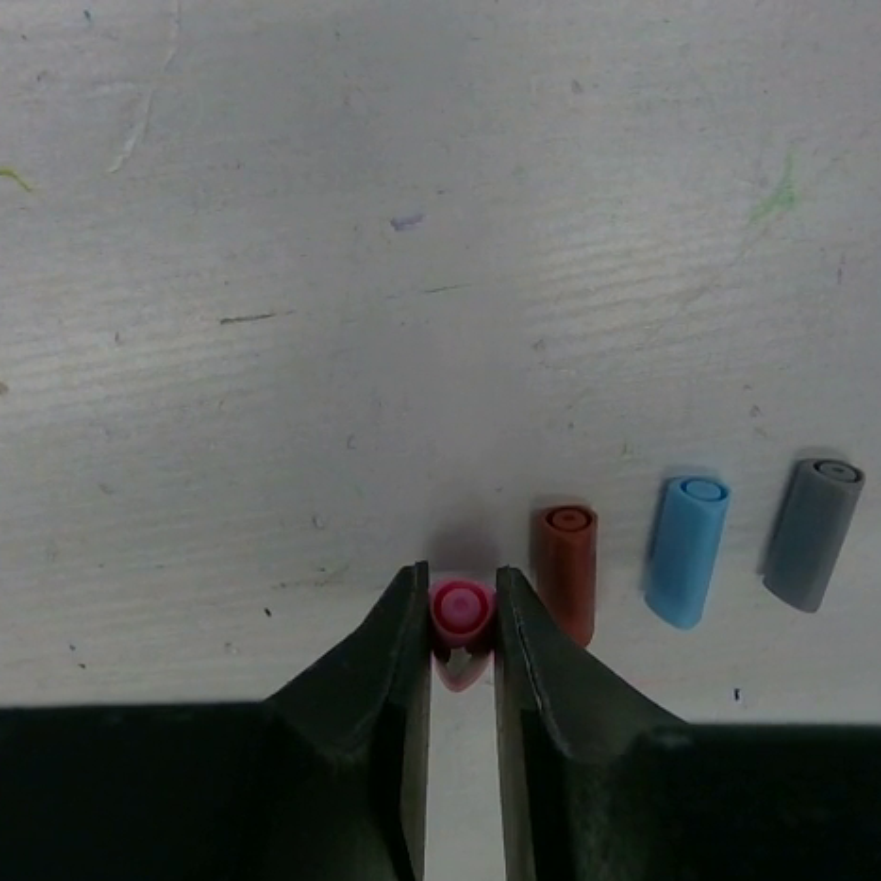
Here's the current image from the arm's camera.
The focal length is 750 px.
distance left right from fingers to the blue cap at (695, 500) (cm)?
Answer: 4.5 cm to the right
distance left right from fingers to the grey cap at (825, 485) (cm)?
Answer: 7.1 cm to the right
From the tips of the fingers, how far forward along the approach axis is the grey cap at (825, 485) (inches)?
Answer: 0.3 in
